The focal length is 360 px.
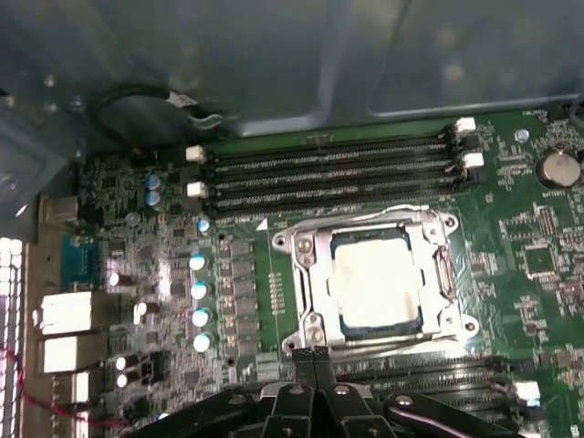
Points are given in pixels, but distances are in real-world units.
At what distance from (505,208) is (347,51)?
0.417ft

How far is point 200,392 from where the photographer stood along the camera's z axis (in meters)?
0.185

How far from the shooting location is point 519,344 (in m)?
0.187

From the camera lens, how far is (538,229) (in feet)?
0.653

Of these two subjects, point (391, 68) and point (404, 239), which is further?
point (404, 239)

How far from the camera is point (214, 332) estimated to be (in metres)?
0.190

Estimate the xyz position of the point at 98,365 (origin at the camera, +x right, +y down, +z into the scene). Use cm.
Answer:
(-9.8, 7.3, 18.3)

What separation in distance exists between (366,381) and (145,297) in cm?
12.4

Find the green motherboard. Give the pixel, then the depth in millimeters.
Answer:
(538,246), 197 millimeters

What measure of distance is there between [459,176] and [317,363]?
126 millimetres

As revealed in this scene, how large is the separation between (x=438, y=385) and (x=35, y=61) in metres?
0.225

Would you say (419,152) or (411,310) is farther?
(419,152)

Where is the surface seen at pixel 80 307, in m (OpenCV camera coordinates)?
(-0.097, 0.039, 0.166)

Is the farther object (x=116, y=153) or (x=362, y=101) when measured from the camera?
(x=116, y=153)

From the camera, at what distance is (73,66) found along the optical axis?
5.45 inches

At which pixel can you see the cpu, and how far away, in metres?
(377, 277), 0.187 metres

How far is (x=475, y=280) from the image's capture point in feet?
0.636

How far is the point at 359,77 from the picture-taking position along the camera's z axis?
0.552ft

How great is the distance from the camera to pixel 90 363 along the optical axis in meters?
0.173
